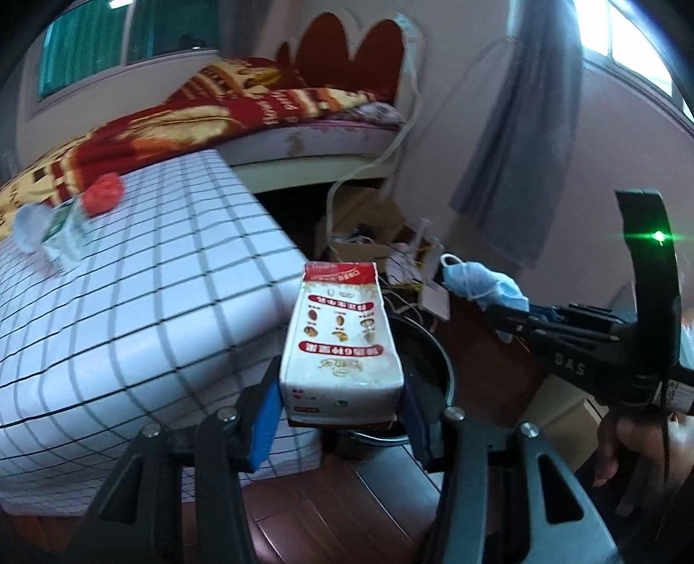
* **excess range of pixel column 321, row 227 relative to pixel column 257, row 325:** 81.5 cm.
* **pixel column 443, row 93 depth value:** 67.8 cm.
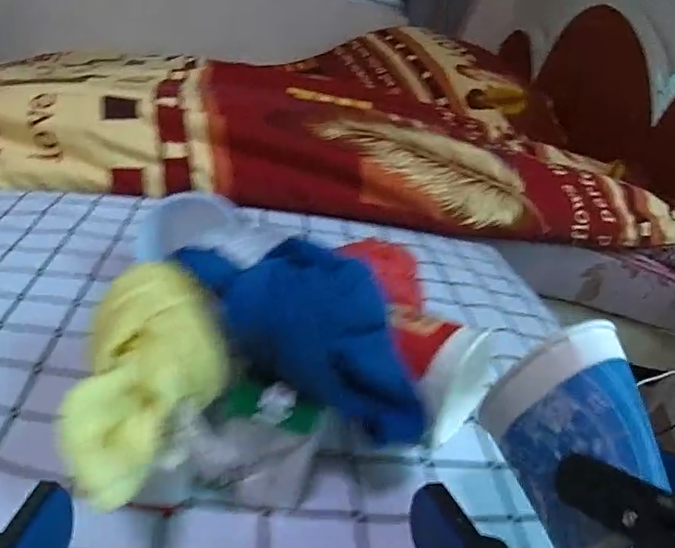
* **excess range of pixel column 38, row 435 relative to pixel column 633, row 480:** 6.9 cm.
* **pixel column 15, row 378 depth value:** 22.4 cm.
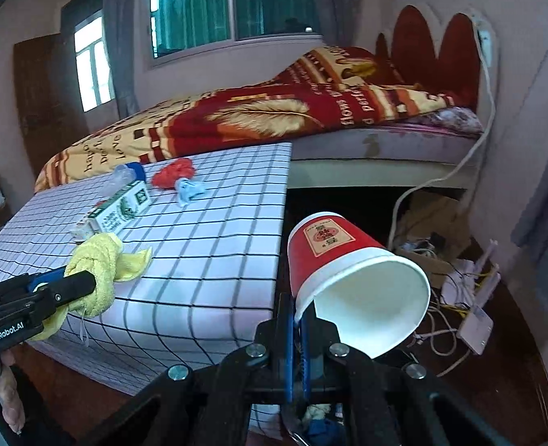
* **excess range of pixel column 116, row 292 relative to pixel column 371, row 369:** 20.1 cm.
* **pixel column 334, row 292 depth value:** 14.9 cm.
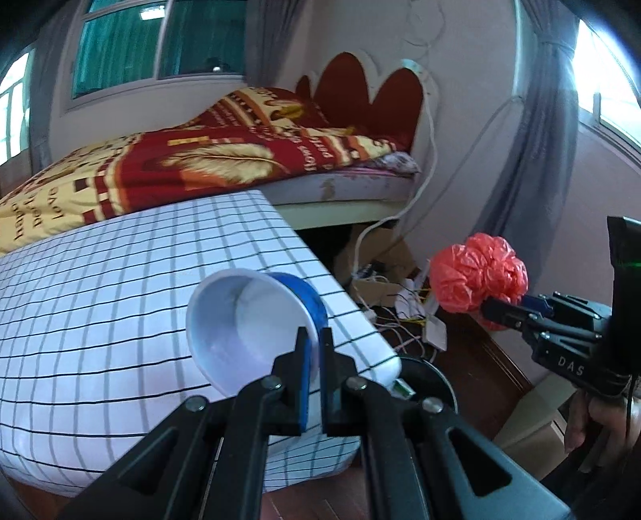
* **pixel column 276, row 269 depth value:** 35.2 cm.
